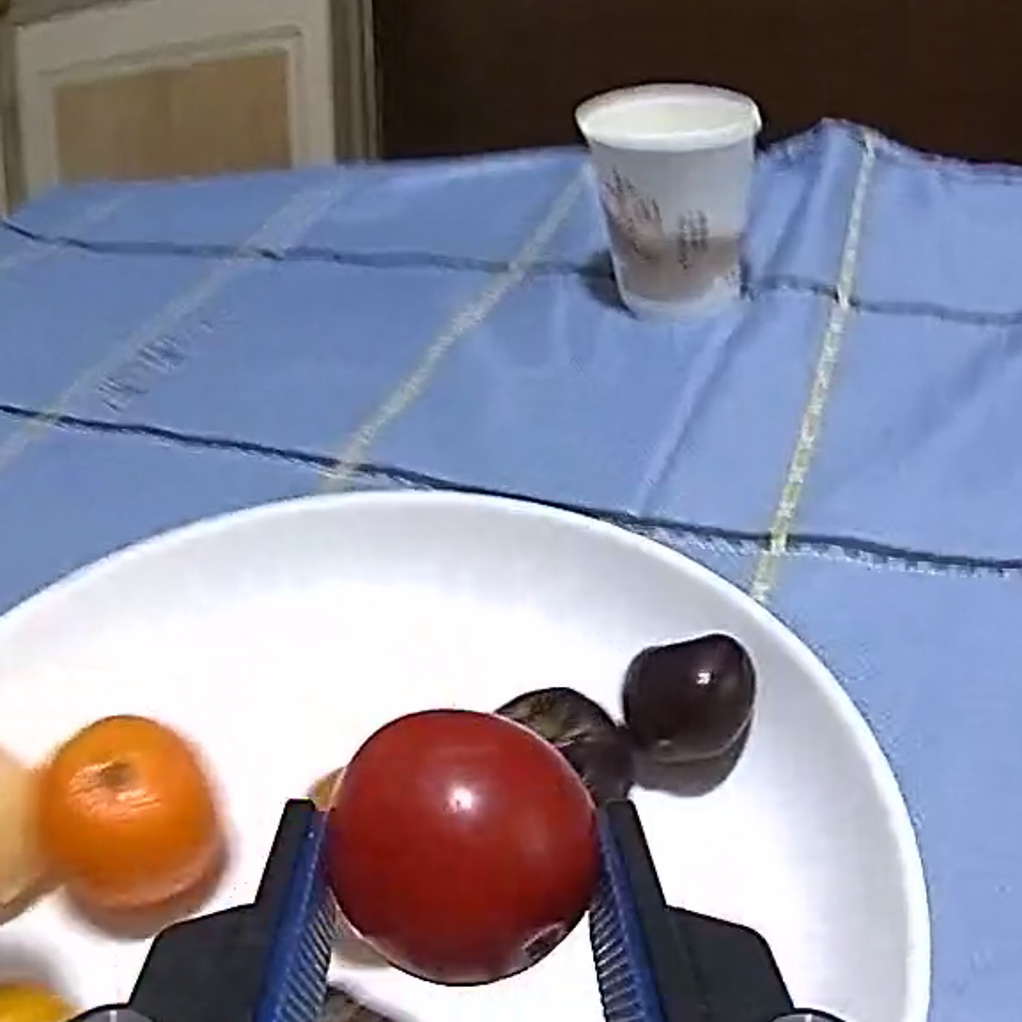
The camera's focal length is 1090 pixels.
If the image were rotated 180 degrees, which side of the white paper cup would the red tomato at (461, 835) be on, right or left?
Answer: right
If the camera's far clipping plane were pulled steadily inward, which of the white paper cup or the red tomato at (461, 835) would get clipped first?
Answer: the white paper cup
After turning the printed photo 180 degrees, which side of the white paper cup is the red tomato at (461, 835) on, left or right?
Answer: right
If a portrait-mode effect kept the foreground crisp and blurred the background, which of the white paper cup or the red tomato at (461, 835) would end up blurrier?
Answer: the white paper cup
